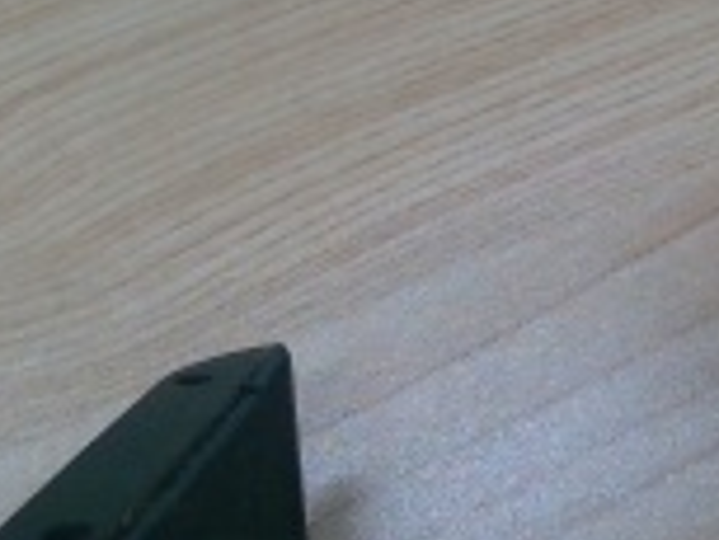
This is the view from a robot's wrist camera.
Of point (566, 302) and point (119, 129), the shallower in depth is point (566, 302).
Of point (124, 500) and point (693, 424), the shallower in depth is point (124, 500).
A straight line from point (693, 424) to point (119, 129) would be eight centimetres long.
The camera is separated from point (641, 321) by eleven centimetres.
